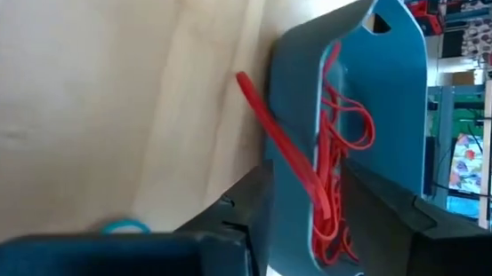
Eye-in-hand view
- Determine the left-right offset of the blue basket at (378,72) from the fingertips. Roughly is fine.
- Compared with the fingertips, the blue basket sits off to the side by 63 mm to the right.
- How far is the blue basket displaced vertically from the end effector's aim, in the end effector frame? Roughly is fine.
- In the wrist camera image, the vertical offset of the blue basket from the gripper's pointing line is 20 mm up.
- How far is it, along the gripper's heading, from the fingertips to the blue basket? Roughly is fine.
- In the gripper's forward direction, the gap from the tips to the blue basket measures 110 mm.
